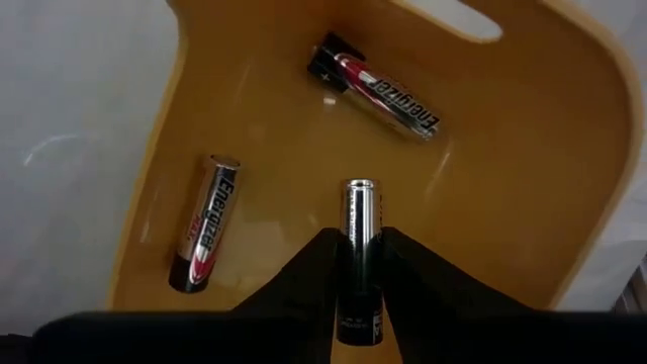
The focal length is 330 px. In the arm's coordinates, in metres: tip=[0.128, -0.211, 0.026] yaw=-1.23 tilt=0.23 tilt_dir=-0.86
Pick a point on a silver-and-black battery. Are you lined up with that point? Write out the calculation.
Silver-and-black battery: at (360, 218)
Where the gripper would land: (355, 241)
Error right in the image ~ -0.003 m
Error up in the image ~ 0.014 m
Image right, in the arm's axes = (cos(yaw), sin(yaw)) = (cos(-1.23), sin(-1.23)) = (0.334, -0.942)
Image up, in the arm's axes = (-sin(yaw), cos(yaw)) = (0.942, 0.334)
Move = error right * image right + error up * image up = -0.003 * (0.334, -0.942) + 0.014 * (0.942, 0.334) = (0.012, 0.008) m
New position = tip + move = (0.128, -0.211) + (0.012, 0.008) = (0.140, -0.203) m
Length of the move = sqrt(0.012**2 + 0.008**2) = 0.014 m
Lined up (within 0.02 m)? 0.014 < 0.02, so yes
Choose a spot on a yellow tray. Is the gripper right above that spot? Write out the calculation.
Yellow tray: at (566, 173)
Where the gripper would land: (355, 241)
Error right in the image ~ 0.051 m
Error up in the image ~ 0.027 m
Image right, in the arm's axes = (cos(yaw), sin(yaw)) = (cos(-1.23), sin(-1.23)) = (0.334, -0.942)
Image up, in the arm's axes = (-sin(yaw), cos(yaw)) = (0.942, 0.334)
Move = error right * image right + error up * image up = 0.051 * (0.334, -0.942) + 0.027 * (0.942, 0.334) = (0.042, -0.039) m
New position = tip + move = (0.128, -0.211) + (0.042, -0.039) = (0.170, -0.250) m
Length of the move = sqrt(0.042**2 + (-0.039)**2) = 0.057 m
Lined up (within 0.02 m)? 0.057 >= 0.02, so no
